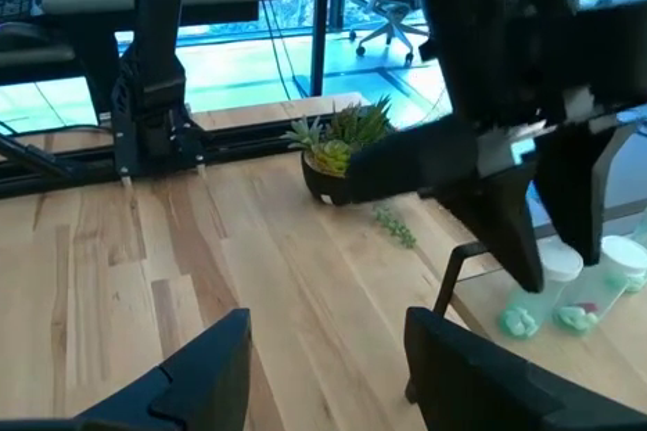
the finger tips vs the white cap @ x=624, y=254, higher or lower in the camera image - lower
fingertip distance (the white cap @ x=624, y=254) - 219 mm
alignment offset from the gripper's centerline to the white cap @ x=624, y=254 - right by 171 mm, down by 33 mm
